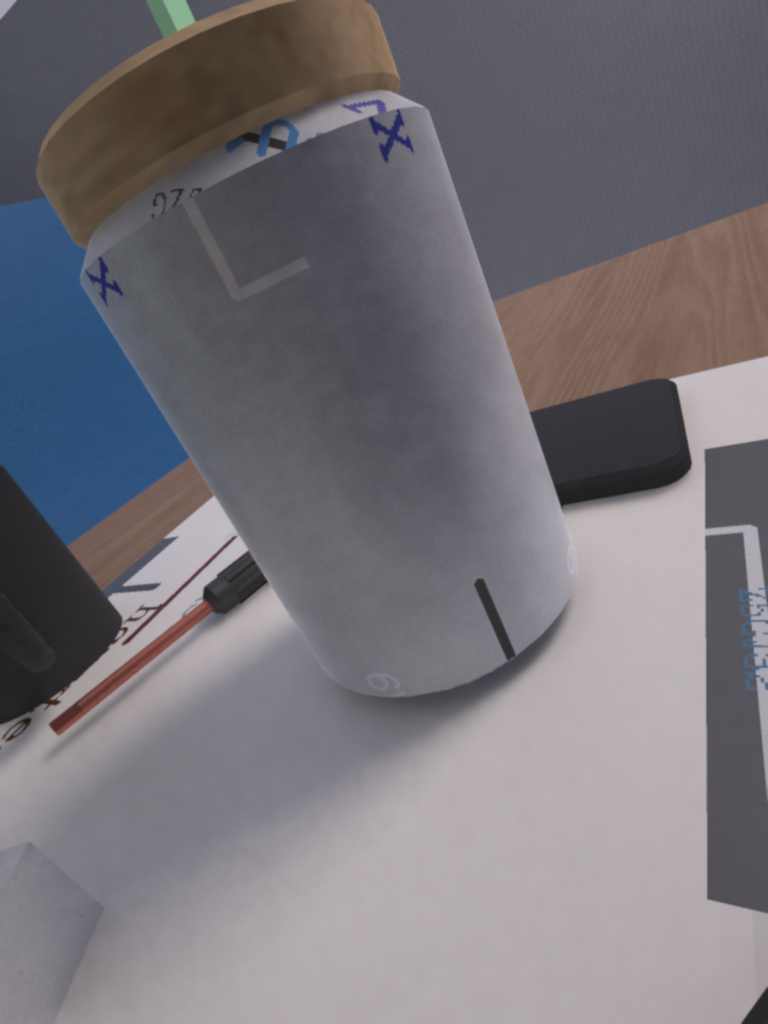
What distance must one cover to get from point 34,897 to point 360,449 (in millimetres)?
111

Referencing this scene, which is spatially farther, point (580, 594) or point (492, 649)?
point (580, 594)

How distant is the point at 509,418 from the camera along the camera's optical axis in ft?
0.395

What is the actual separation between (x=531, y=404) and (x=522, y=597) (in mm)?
183

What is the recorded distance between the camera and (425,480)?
0.110 meters

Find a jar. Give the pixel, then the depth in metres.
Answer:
(320, 336), 0.096 metres

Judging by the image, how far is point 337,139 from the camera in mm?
88

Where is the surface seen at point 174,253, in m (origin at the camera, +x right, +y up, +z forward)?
(-0.034, 0.042, 0.091)

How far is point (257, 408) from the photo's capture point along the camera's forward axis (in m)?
0.102

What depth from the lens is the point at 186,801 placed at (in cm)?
14.3

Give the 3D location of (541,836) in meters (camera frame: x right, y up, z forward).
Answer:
(0.028, -0.057, 0.099)

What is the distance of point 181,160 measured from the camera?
8.8cm

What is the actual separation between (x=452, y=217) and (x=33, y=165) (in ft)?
13.547

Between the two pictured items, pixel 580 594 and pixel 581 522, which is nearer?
pixel 580 594

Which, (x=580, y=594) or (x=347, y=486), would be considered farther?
(x=580, y=594)

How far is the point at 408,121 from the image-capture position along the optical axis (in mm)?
98

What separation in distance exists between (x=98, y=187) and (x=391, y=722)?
4.90 inches

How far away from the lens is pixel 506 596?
12.5cm
